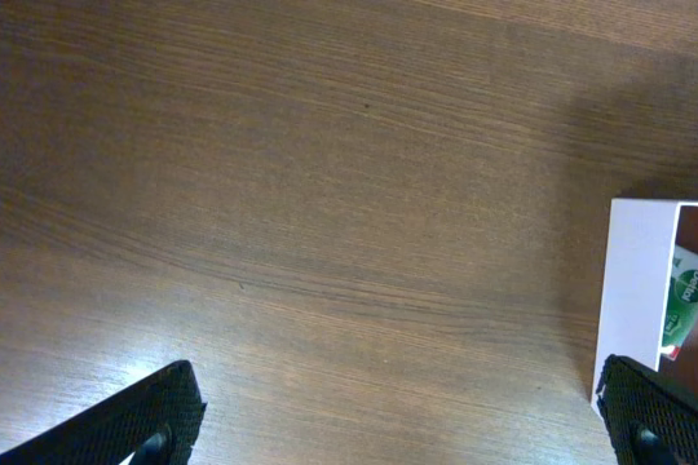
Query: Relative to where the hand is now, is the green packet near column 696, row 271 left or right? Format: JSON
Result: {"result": "right"}
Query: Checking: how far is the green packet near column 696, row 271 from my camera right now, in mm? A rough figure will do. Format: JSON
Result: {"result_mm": 334}
